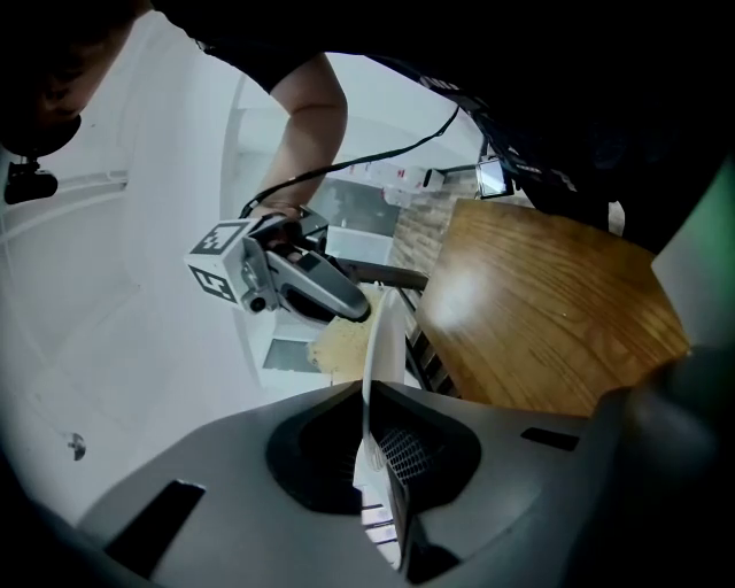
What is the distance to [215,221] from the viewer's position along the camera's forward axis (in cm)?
115.4

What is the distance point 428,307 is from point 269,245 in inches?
30.01

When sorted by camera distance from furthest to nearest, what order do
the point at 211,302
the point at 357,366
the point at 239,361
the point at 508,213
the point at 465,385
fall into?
1. the point at 239,361
2. the point at 211,302
3. the point at 465,385
4. the point at 508,213
5. the point at 357,366

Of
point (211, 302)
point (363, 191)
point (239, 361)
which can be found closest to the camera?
point (211, 302)

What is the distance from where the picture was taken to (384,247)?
3757 mm

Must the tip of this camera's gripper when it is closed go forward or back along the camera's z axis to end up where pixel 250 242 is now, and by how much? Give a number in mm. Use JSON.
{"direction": "forward", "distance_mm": 32}

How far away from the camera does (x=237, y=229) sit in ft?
0.483

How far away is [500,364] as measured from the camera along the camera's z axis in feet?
1.343

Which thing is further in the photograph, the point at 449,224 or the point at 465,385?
the point at 449,224

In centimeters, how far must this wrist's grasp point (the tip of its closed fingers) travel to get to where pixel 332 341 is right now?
4.8

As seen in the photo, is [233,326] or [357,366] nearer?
[357,366]

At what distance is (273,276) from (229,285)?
4.7 centimetres

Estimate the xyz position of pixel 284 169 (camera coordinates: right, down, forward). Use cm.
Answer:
(-11.2, -17.3, 19.5)

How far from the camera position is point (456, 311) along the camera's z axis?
61.9cm

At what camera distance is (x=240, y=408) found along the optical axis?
243.5 centimetres

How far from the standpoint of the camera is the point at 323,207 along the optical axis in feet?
10.464

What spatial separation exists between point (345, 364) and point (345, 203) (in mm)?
3640

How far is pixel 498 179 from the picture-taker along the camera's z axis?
358mm

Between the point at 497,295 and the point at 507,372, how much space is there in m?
0.224

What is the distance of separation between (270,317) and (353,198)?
11.052ft

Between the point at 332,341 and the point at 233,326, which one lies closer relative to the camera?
the point at 332,341

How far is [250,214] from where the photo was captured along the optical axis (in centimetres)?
19.1

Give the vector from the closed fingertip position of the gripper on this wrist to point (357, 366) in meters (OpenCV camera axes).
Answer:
(-0.014, 0.002, 0.019)

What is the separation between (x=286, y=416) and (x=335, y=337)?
3.29 inches

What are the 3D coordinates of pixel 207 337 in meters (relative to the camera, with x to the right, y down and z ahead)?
(-1.938, 0.512, 1.662)

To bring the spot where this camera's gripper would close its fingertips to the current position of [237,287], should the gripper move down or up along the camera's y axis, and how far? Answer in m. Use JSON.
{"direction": "up", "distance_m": 0.061}

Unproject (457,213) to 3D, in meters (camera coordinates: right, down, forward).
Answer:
(0.374, -0.336, 0.625)
